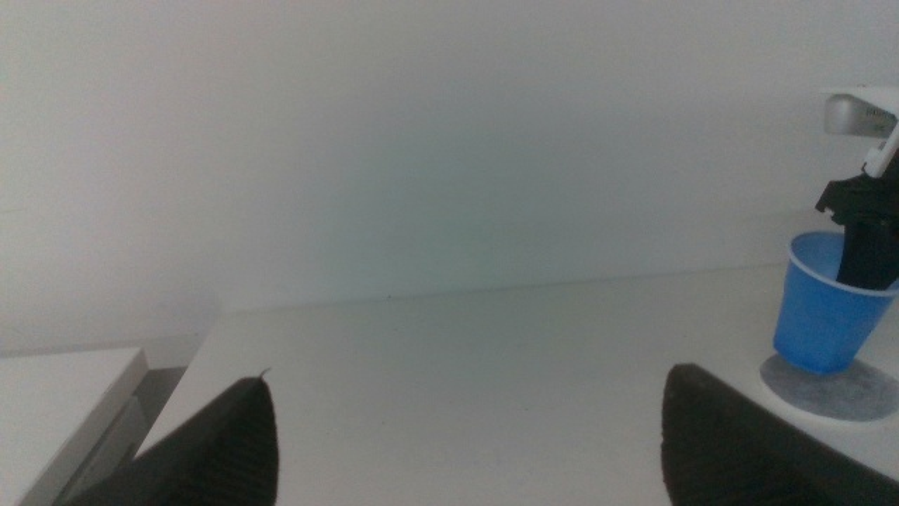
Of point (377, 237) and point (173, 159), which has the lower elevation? Point (377, 237)
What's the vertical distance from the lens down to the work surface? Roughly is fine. 0.28m
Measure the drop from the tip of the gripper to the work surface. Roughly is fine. 0.21m
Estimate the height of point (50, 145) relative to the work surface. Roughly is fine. 0.19m
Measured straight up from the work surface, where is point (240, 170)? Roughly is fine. 0.15m
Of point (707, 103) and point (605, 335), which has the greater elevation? Point (707, 103)
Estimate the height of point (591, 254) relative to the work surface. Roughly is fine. 0.03m
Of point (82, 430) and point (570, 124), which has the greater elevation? Point (570, 124)
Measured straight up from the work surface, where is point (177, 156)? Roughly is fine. 0.17m
